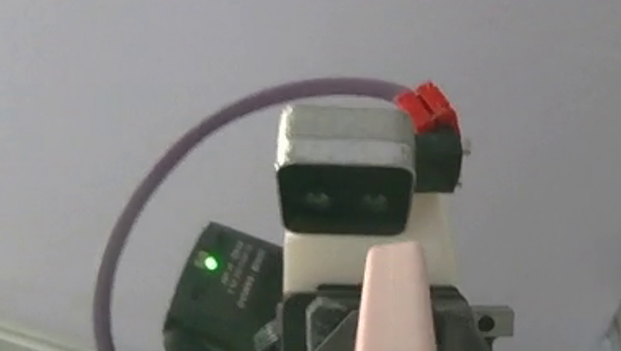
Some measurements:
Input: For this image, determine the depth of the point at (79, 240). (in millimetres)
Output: 855 millimetres
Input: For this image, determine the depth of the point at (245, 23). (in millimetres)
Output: 717 millimetres
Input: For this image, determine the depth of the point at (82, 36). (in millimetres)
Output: 763 millimetres
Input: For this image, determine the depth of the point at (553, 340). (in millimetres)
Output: 756 millimetres
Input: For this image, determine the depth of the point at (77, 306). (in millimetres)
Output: 891 millimetres
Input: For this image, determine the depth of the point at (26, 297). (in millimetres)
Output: 904 millimetres
